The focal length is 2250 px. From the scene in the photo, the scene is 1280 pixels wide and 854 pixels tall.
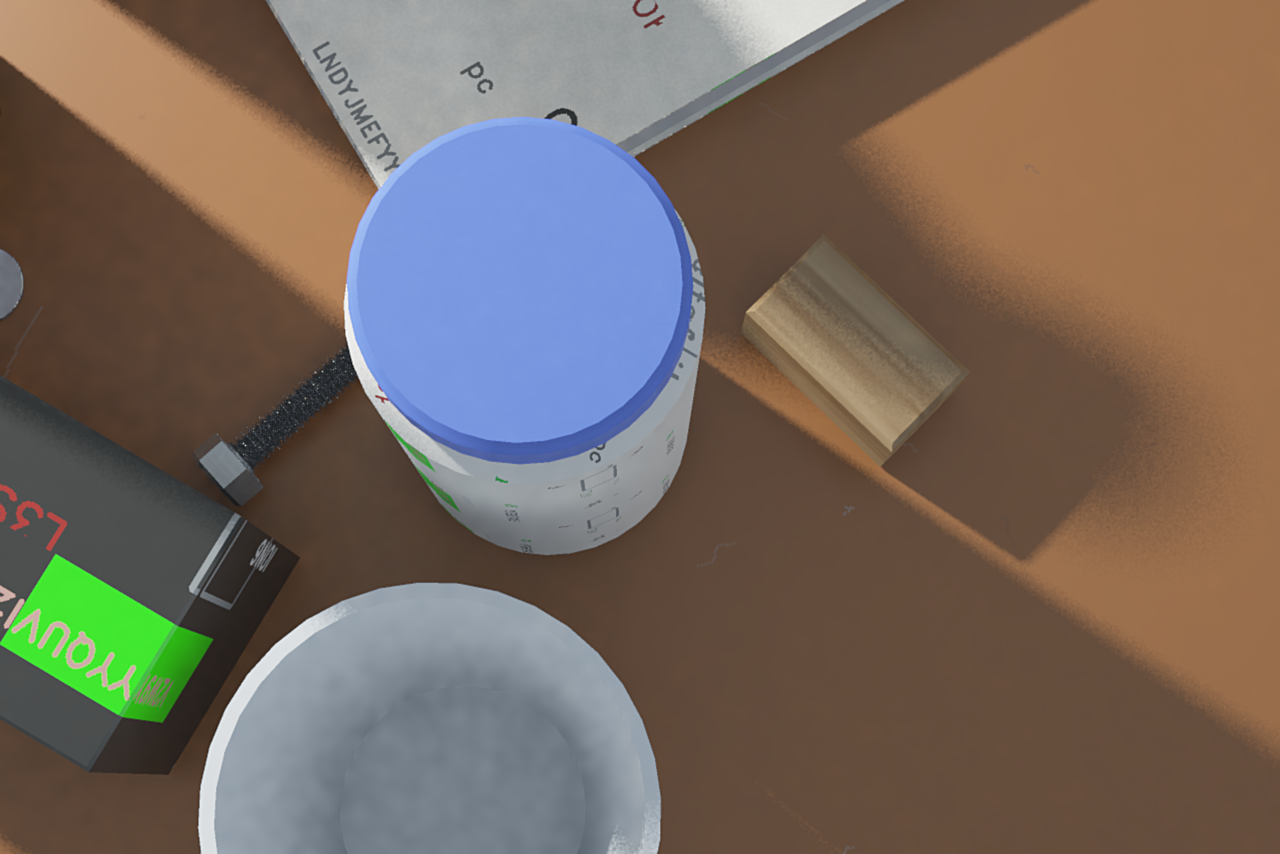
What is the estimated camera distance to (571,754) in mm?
535

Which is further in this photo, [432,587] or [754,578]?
[754,578]

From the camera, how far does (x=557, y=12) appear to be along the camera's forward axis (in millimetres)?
548

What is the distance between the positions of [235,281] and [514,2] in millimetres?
97

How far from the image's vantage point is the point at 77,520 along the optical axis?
46.5 cm

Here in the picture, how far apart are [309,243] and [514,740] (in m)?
0.13

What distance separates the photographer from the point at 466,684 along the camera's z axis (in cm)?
53.5

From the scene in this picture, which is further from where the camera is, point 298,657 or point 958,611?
point 958,611

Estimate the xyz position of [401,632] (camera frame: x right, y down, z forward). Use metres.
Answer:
(-0.051, 0.044, 0.478)

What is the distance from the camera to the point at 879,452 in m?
0.54

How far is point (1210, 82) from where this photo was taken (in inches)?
22.28

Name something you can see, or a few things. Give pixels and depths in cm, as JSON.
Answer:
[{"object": "bolt", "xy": [271, 431], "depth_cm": 53.9}]

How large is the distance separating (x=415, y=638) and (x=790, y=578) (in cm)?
10.5

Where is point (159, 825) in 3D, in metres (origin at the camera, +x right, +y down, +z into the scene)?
(-0.115, 0.095, 0.536)

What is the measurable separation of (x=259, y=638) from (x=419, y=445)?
0.476ft

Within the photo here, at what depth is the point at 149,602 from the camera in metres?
0.46

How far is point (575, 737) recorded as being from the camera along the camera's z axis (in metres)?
0.52

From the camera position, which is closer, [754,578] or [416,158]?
[416,158]
